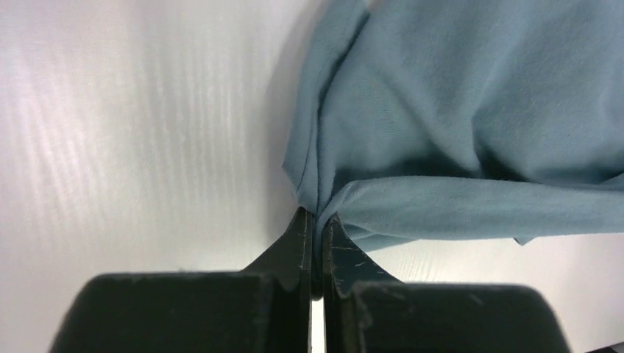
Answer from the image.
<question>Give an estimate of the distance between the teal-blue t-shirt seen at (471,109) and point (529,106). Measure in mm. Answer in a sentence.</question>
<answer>My estimate is 32 mm.</answer>
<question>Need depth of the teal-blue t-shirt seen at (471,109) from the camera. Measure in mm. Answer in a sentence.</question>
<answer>I'd estimate 143 mm.</answer>
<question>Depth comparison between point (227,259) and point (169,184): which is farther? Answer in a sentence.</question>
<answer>Point (227,259), it's more distant.</answer>
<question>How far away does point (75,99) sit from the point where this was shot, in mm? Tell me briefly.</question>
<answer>110 mm.</answer>
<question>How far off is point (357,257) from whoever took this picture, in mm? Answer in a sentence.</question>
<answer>It's about 89 mm away.</answer>
